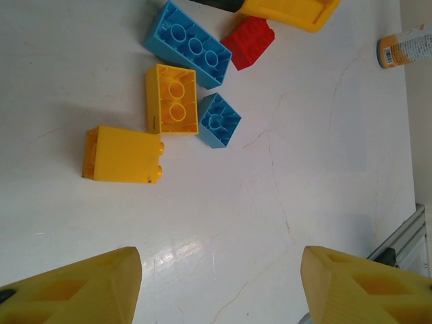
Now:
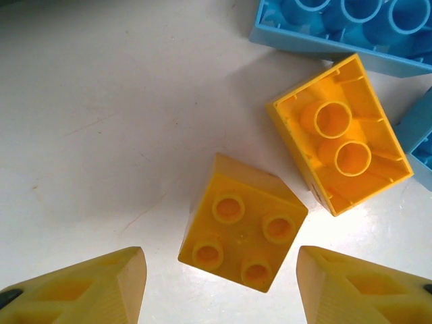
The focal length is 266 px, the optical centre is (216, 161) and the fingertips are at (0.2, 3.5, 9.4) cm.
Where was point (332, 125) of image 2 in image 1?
[175, 93]
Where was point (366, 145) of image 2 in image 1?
[185, 109]
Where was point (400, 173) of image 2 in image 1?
[193, 130]
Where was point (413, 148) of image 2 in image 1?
[200, 120]
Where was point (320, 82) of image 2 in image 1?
[176, 73]
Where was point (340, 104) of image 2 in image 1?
[181, 85]
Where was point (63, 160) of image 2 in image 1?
out of view
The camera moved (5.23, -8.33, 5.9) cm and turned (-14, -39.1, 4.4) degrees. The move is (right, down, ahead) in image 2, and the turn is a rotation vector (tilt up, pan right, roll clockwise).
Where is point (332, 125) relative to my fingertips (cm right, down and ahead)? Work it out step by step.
Match in image 1: (175, 93)
Lens distortion: small
Corrected for the turn = (175, 93) rotated by (14, 39.1, -4.4) degrees = (369, -5)
Parallax in y = -5 − 125 = -130 px
Pixels from centre = -5 − 161 = -166 px
Depth = (focal length × move down − pixels from centre × move ahead) / parallax = (266 × (-8.33) − (-166) × 5.9) / (-130) = (-2215.78 − (-979.4)) / (-130) = -1236.38 / (-130) = 9.5 cm
Right of the camera = (x − centre x) × depth / focal length = (332 − 216) × 9.5 / 266 = 4.1 cm
Down from the camera = (y − centre y) × depth / focal length = (125 − 161) × 9.5 / 266 = -1.3 cm
Offset = (right, down, depth) − fingertips = (4.1, -1.3, 9.5) − (0.2, 3.5, 9.4) = (3.9, -4.8, 0.1) cm
Between the fingers? no
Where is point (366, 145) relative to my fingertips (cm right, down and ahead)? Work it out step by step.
Match in image 1: (185, 109)
Lens distortion: small
Corrected for the turn = (185, 109) rotated by (14, 39.1, -4.4) degrees = (384, 12)
Parallax in y = 12 − 145 = -133 px
Pixels from centre = 12 − 161 = -149 px
Depth = (focal length × move down − pixels from centre × move ahead) / parallax = (266 × (-8.33) − (-149) × 5.9) / (-133) = (-2215.78 − (-879.1)) / (-133) = -1336.68 / (-133) = 10.1 cm
Right of the camera = (x − centre x) × depth / focal length = (366 − 216) × 10.1 / 266 = 5.7 cm
Down from the camera = (y − centre y) × depth / focal length = (145 − 161) × 10.1 / 266 = -0.6 cm
Offset = (right, down, depth) − fingertips = (5.7, -0.6, 10.1) − (0.2, 3.5, 9.4) = (5.5, -4.1, 0.7) cm
Between the fingers? no
